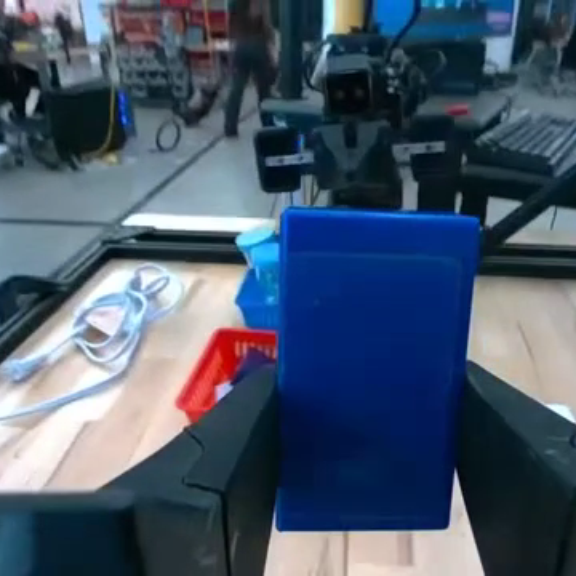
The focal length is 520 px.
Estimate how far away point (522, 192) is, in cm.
89.6
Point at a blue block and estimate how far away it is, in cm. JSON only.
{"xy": [376, 384], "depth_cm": 9.3}
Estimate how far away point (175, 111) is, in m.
4.974
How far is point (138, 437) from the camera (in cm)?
42.7
